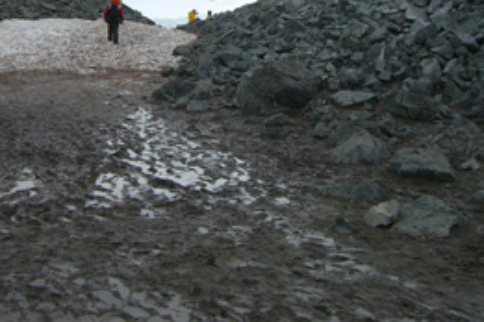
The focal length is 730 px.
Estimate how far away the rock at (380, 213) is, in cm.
535.0
